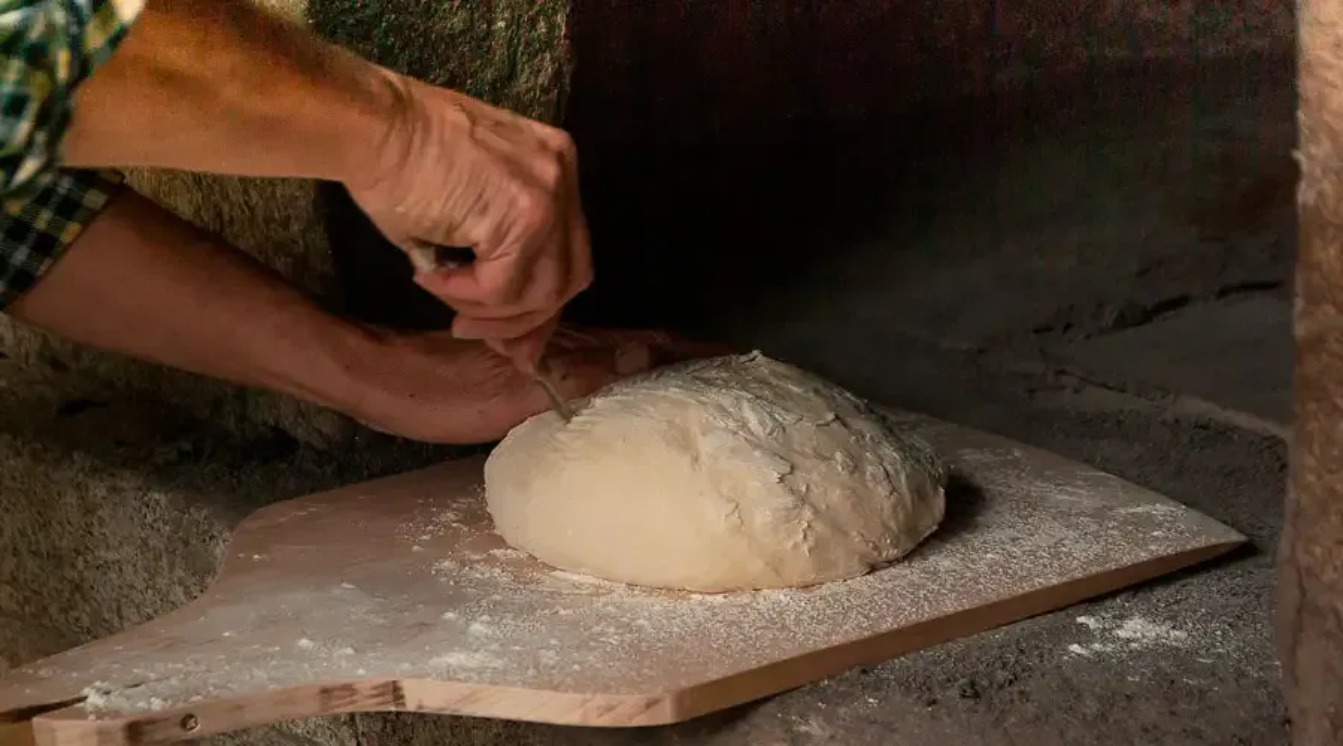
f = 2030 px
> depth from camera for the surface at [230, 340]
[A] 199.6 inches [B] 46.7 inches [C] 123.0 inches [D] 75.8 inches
[B] 46.7 inches
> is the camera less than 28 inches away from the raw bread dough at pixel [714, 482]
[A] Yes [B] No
[B] No
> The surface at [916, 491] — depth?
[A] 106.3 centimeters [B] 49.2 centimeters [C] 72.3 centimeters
[A] 106.3 centimeters
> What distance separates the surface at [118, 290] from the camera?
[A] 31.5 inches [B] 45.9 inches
[B] 45.9 inches
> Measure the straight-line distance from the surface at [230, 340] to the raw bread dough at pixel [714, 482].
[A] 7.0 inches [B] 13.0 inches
[B] 13.0 inches
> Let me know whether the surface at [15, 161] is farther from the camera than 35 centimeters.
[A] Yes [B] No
[A] Yes
